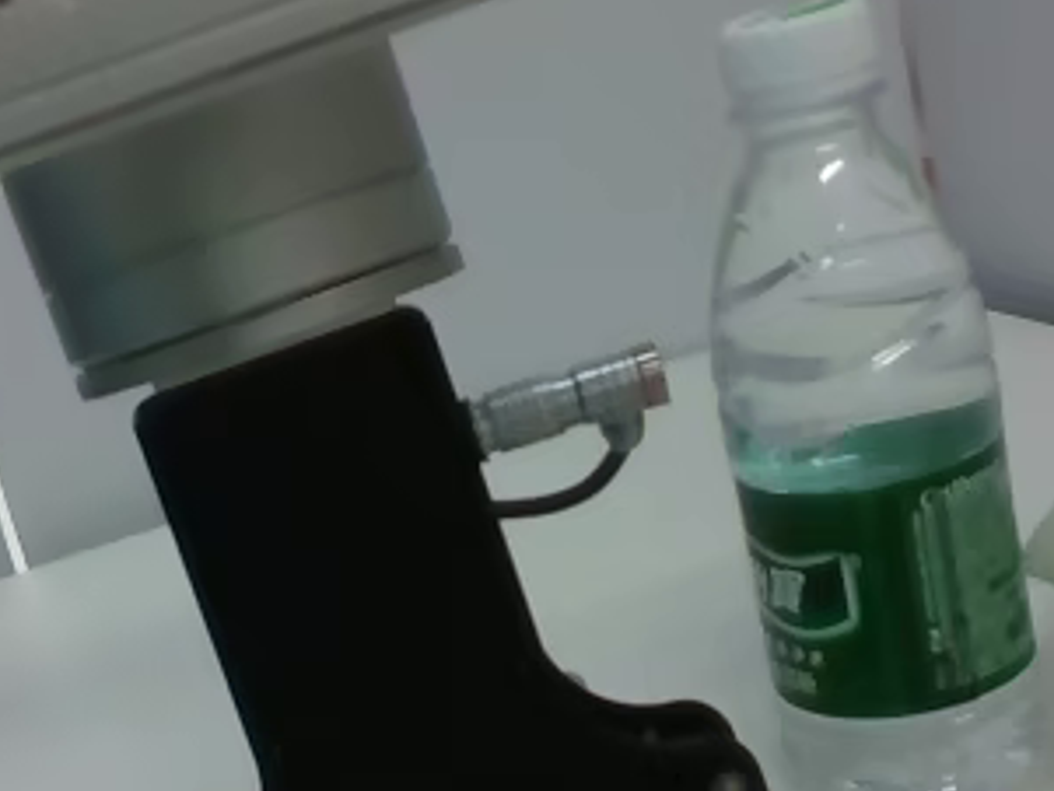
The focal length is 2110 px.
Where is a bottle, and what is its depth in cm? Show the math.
Location: (859, 404)
Edge pixels: (725, 434), (994, 389)
Size in the image = sqrt((994 - 725)**2 + (434 - 389)**2) = 273 px
True size ~ 5.7 cm
Distance = focal length * true size / size in the image = 2110 * 5.7 / 273 = 44.1 cm
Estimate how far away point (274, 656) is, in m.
0.268
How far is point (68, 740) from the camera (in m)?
0.632
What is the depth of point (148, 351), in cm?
26.1
